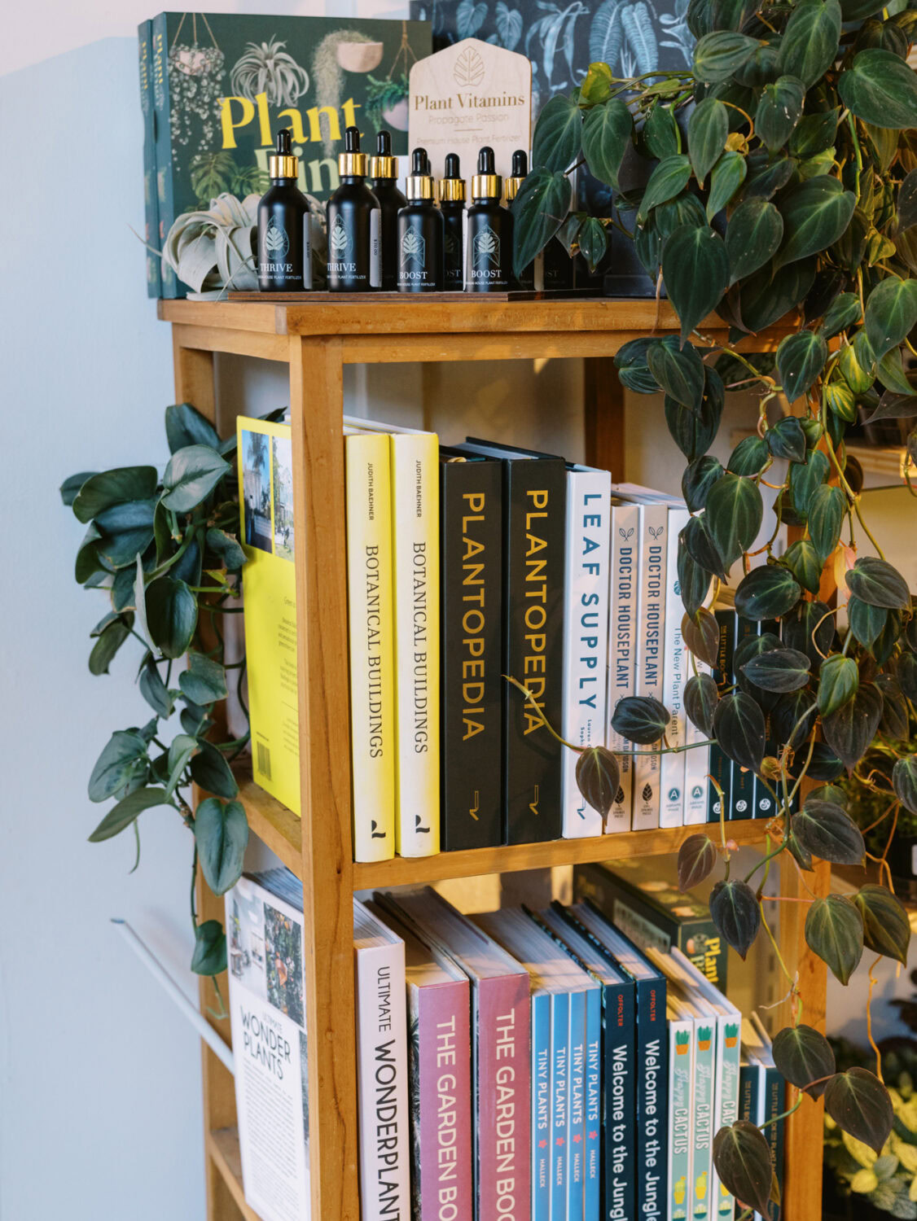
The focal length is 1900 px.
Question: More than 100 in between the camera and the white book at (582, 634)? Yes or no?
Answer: No

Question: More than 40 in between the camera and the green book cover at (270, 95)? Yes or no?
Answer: Yes

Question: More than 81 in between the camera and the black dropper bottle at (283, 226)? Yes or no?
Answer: No

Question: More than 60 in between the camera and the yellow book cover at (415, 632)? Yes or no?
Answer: No

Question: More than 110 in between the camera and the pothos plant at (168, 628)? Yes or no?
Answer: No

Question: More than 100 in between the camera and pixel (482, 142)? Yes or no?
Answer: No

